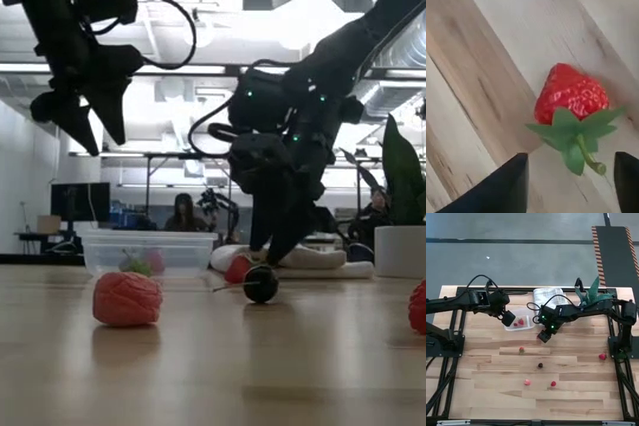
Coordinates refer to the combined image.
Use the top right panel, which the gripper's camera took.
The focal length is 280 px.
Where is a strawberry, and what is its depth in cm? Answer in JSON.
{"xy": [571, 93], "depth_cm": 10.4}
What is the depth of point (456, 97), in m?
0.163
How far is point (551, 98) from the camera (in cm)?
10.5
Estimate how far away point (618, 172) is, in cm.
10.0
